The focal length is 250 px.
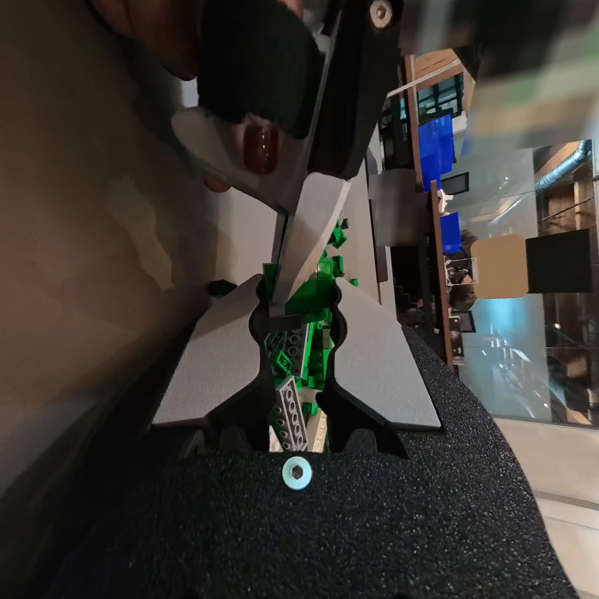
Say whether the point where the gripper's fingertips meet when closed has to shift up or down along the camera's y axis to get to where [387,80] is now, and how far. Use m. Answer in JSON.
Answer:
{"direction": "up", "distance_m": 0.047}

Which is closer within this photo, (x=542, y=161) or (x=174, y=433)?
(x=174, y=433)

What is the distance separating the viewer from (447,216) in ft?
5.223

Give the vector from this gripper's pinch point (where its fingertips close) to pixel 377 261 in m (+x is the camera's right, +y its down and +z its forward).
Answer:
(0.147, -0.061, 0.328)

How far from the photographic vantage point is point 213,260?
12.7 centimetres

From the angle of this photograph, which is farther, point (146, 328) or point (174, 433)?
point (146, 328)

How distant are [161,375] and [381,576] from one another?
0.218 ft

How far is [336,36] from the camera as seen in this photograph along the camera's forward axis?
65 millimetres

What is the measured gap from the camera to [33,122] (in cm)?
7.3

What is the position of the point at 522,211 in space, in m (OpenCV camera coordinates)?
(2.634, -1.039, 2.974)

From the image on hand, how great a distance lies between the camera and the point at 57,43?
7.9 centimetres

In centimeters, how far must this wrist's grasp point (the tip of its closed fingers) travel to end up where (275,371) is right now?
5.9

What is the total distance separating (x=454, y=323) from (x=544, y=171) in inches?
104.49

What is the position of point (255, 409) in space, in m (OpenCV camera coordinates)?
(-0.013, 0.031, 0.071)

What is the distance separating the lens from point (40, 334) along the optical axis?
0.233 ft

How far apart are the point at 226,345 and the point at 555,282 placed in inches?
67.34

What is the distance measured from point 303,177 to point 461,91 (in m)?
4.669

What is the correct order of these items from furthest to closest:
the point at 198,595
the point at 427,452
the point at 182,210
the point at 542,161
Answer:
1. the point at 542,161
2. the point at 182,210
3. the point at 427,452
4. the point at 198,595

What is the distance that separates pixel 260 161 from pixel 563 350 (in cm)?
429.5

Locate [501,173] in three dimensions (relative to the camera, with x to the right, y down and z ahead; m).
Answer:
(2.437, -1.517, 3.037)

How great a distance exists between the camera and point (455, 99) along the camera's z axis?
131.62 inches

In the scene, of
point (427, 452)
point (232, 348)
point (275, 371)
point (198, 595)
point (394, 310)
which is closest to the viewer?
point (198, 595)

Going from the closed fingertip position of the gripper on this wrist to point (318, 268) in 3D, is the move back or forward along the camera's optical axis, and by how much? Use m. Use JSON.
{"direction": "back", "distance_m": 0.028}

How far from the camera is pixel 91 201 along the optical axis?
0.084m

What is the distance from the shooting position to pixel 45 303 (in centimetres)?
7.2

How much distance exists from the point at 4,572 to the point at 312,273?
4.85 inches

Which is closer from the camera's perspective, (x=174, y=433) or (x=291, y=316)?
(x=174, y=433)
